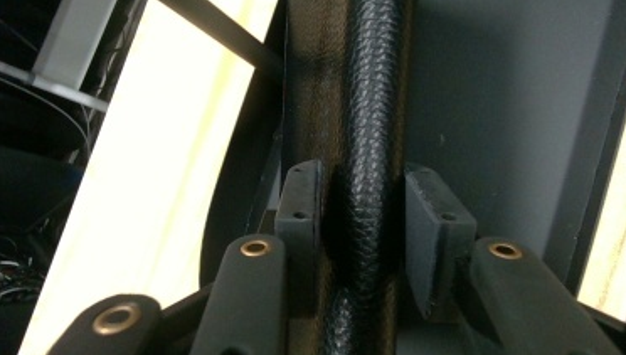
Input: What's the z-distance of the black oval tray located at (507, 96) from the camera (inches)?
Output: ~5.8 in
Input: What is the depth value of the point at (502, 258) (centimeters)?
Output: ~6.7 cm
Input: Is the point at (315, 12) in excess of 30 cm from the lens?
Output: No
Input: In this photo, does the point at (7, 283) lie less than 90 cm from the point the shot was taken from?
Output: No
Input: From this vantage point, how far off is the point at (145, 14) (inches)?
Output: ~13.3 in
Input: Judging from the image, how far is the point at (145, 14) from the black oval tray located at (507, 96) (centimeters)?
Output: ~32.4 cm
